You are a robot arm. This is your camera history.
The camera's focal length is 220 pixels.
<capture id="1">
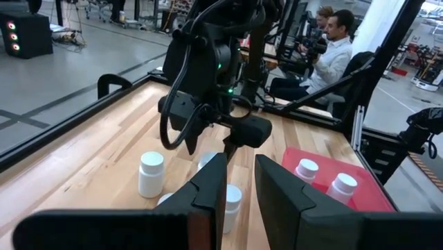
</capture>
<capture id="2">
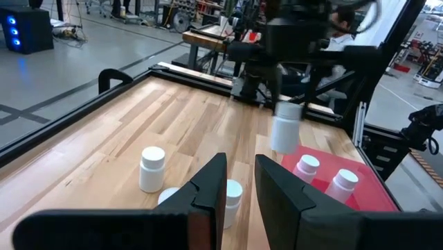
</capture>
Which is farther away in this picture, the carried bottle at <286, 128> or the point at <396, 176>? The point at <396, 176>, by depth.
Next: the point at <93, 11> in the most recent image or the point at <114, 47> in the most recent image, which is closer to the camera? Pretty sure it's the point at <114, 47> in the most recent image.
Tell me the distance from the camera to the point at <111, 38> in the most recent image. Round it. 399 centimetres or so.
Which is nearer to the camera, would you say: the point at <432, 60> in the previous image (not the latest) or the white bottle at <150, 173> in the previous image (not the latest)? The white bottle at <150, 173> in the previous image (not the latest) is nearer.
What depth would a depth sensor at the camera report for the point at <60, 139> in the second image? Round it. 44 centimetres or so.
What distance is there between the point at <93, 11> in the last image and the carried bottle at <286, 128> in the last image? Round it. Approximately 630 centimetres.
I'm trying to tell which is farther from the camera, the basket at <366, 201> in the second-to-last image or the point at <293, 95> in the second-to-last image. The point at <293, 95> in the second-to-last image, I'd say.
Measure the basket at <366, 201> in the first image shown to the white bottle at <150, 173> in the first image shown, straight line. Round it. 42 centimetres
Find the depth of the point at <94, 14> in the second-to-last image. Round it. Maybe 496 centimetres.
